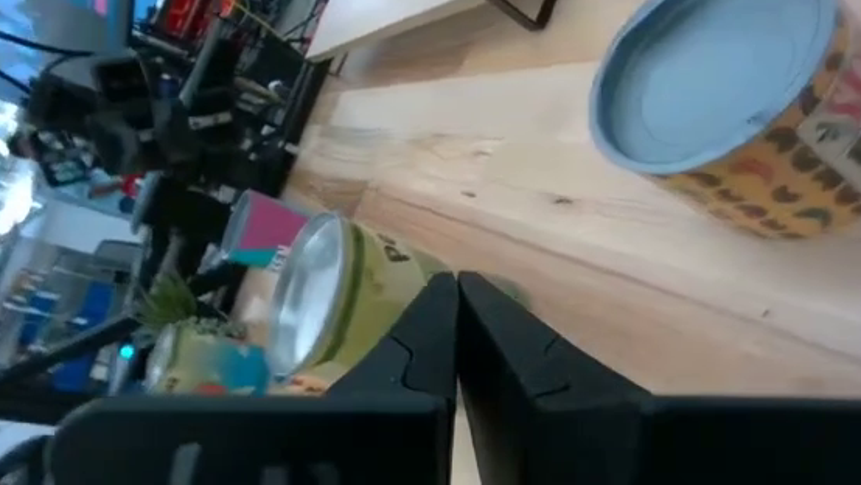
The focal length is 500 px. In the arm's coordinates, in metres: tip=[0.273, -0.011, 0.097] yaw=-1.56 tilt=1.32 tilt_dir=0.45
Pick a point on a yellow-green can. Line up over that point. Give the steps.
Yellow-green can: at (317, 299)
Going straight down, the gripper lands at: (746, 383)
Error right in the image ≈ -0.085 m
Error up in the image ≈ 0.039 m
Image right, in the arm's axes = (cos(yaw), sin(yaw)) = (cos(-1.56), sin(-1.56)) = (0.011, -1.000)
Image up, in the arm's axes = (-sin(yaw), cos(yaw)) = (1.000, 0.011)
Move = error right × image right + error up × image up = -0.085 × (0.011, -1.000) + 0.039 × (1.000, 0.011) = (0.038, 0.085) m
Goal = tip + move = (0.273, -0.011) + (0.038, 0.085) = (0.311, 0.074) m
Length of the move = √(0.038² + 0.085²) = 0.093 m
Lined up before moving (within 0.02 m)? 0.093 ≥ 0.02, so no
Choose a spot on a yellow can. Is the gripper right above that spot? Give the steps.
Yellow can: at (729, 81)
Going straight down, the gripper lands at: (746, 383)
Error right in the image ≈ 0.053 m, after correcting for the viewing angle (in raw pixels, the point is left of the landing spot)
Error up in the image ≈ 0.049 m
Image right, in the arm's axes = (cos(yaw), sin(yaw)) = (cos(-1.56), sin(-1.56)) = (0.011, -1.000)
Image up, in the arm's axes = (-sin(yaw), cos(yaw)) = (1.000, 0.011)
Move = error right × image right + error up × image up = 0.053 × (0.011, -1.000) + 0.049 × (1.000, 0.011) = (0.050, -0.052) m
Goal = tip + move = (0.273, -0.011) + (0.050, -0.052) = (0.323, -0.063) m
Length of the move = √(0.050² + (-0.052)²) = 0.072 m
Lined up (within 0.02 m)? 0.072 ≥ 0.02, so no
